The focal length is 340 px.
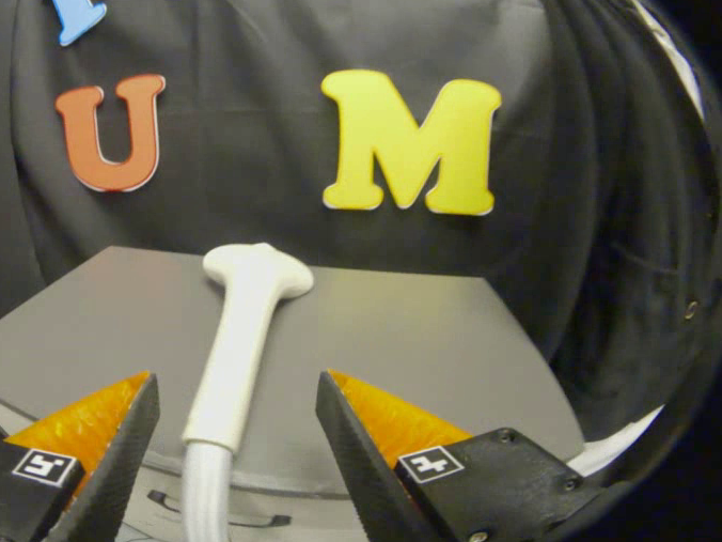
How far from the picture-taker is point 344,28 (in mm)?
509

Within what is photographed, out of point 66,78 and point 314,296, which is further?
point 66,78

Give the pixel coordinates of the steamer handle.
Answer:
(233, 356)

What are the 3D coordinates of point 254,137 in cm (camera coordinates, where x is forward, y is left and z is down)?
(59.0, 19.0, -29.4)

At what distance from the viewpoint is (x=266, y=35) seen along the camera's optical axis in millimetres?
492

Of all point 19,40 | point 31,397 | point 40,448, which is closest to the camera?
point 40,448

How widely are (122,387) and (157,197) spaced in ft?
2.095

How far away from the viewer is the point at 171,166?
1.916 ft

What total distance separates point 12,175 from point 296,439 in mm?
916

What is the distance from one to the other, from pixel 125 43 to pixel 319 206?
1.973ft

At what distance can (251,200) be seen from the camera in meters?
0.649

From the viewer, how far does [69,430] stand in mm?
71

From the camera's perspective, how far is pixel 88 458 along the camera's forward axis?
0.062 metres

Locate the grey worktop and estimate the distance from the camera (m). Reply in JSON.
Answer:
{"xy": [425, 335], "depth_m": 0.323}

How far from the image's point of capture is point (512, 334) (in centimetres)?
32.8

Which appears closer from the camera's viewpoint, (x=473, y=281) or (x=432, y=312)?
(x=432, y=312)

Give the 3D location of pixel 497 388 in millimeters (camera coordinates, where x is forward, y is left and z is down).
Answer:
(256, -123, 110)

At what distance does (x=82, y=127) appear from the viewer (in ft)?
1.641

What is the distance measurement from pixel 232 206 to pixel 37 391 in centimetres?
57.0
